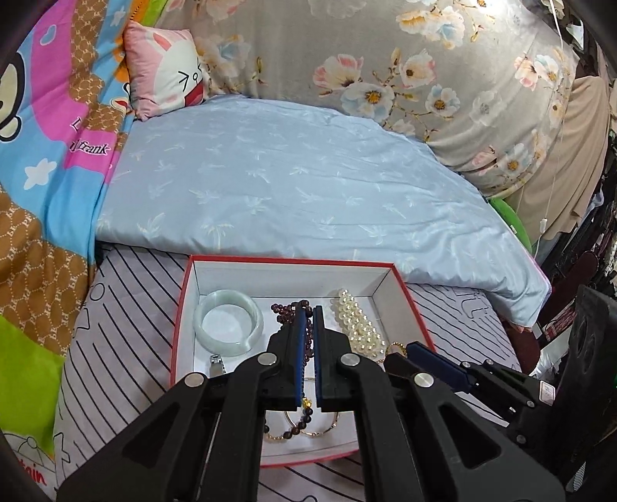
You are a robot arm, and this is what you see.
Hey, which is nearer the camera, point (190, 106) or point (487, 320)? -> Point (487, 320) is nearer the lens.
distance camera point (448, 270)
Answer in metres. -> Its depth is about 0.358 m.
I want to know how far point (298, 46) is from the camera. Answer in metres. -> Its depth is about 0.638 m.
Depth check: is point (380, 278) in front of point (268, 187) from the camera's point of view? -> Yep.
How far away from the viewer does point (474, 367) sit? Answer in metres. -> The camera is 0.122 m from point (474, 367).
